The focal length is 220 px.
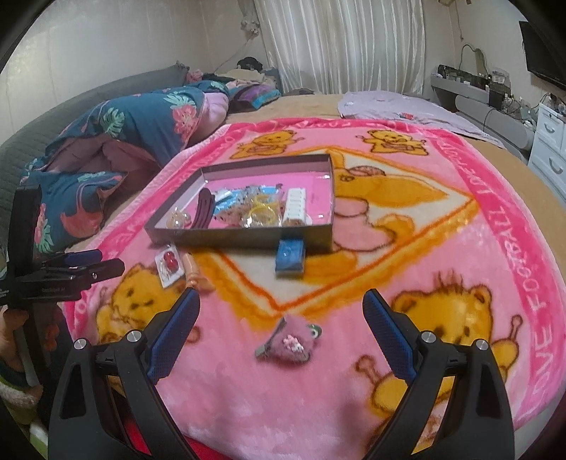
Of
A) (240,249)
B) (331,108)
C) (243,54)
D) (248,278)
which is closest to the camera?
(248,278)

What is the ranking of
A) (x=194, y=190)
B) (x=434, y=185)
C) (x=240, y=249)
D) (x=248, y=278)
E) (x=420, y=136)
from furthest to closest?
(x=420, y=136)
(x=194, y=190)
(x=434, y=185)
(x=240, y=249)
(x=248, y=278)

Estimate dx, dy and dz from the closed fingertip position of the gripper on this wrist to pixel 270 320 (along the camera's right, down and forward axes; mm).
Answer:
(-12, 50, 74)

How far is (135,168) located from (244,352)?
687 millimetres

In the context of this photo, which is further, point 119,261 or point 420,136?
point 420,136

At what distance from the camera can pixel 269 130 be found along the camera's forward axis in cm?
72.4

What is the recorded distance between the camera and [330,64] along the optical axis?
1995mm

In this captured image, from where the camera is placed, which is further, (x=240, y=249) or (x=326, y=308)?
(x=240, y=249)

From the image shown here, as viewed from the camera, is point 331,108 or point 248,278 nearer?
point 248,278

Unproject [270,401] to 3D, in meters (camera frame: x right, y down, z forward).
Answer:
(-0.009, 0.144, 0.144)

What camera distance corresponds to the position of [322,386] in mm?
147

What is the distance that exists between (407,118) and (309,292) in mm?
851

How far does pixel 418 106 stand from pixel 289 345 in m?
1.411

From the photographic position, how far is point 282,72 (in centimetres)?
219.4

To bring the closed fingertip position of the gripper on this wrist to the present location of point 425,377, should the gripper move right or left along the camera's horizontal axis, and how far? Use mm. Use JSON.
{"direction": "right", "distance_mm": 48}

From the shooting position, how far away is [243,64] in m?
2.089

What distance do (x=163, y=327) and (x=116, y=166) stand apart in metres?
0.743

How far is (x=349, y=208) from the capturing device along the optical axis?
0.329 m

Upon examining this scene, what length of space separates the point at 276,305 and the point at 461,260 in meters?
0.243

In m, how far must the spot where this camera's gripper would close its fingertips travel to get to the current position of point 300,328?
0.055

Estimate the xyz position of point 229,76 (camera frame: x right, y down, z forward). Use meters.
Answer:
(-0.568, -1.705, 1.878)

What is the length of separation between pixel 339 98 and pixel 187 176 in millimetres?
1207

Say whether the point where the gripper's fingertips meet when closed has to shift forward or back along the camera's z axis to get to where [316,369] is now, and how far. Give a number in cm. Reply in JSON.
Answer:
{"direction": "forward", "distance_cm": 3.0}

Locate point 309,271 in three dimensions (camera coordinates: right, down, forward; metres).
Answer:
(0.033, 0.045, 0.247)

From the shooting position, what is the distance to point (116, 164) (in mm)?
550

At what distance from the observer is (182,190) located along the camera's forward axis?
0.420 meters

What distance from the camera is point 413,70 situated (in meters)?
1.751
